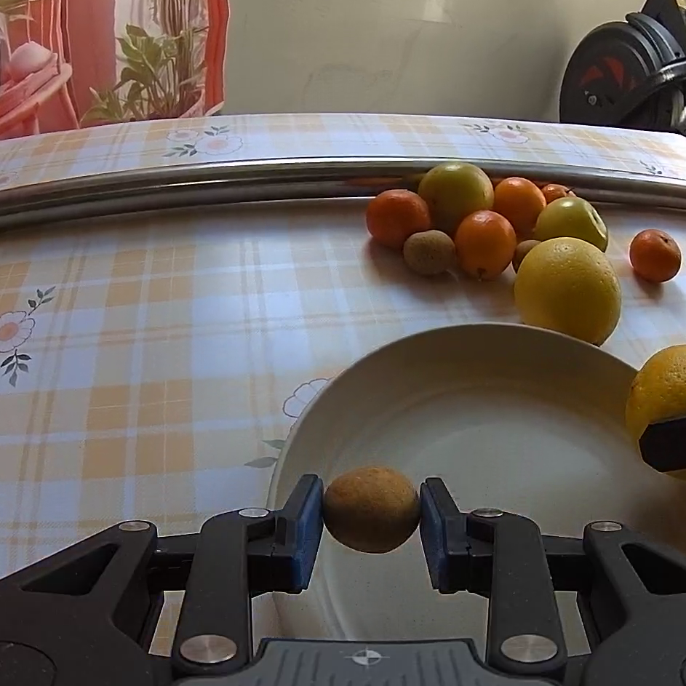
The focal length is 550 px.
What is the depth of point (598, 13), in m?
1.31
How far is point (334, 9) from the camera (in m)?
1.18
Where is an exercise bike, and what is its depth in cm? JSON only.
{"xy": [670, 65], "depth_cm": 96.5}
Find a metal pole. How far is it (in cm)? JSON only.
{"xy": [88, 200], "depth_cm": 30.3}
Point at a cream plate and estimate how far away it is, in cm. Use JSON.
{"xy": [488, 378], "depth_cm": 24.6}
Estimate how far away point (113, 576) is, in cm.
7.5
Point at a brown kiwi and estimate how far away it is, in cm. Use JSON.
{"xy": [372, 509], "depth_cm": 13.7}
